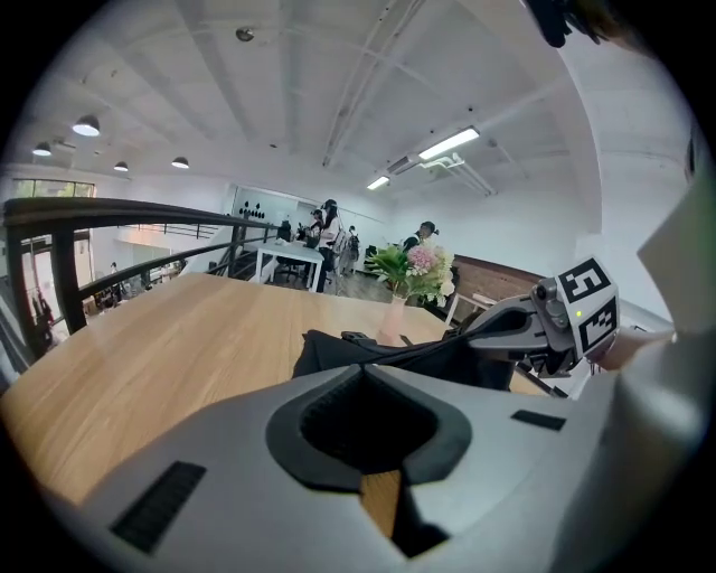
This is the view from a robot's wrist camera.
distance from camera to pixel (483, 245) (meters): 2.7
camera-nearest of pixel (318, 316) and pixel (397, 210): pixel (318, 316)
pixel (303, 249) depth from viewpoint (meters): 2.5
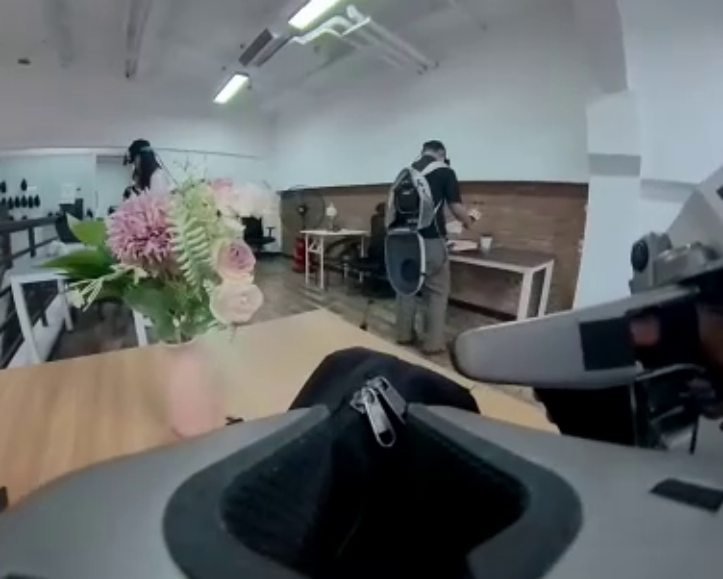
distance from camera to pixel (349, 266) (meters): 3.7
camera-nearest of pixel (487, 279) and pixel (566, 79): pixel (566, 79)
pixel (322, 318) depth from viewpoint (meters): 0.8
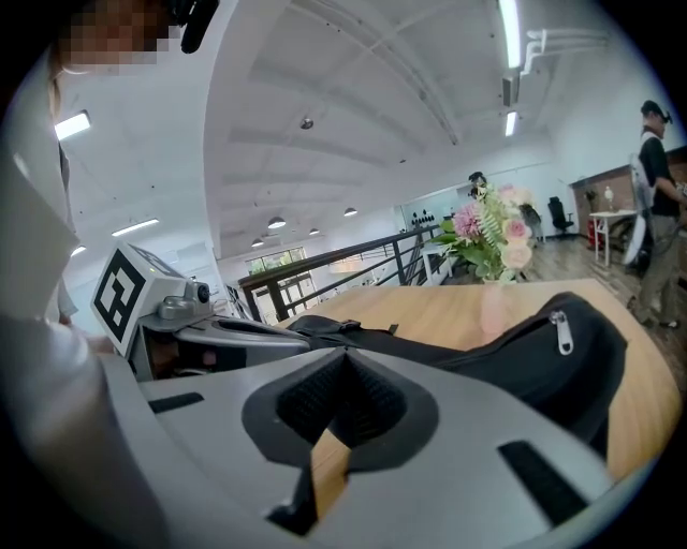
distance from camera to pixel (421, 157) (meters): 4.8
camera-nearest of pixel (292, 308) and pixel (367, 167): pixel (292, 308)
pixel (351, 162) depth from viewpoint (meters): 4.5
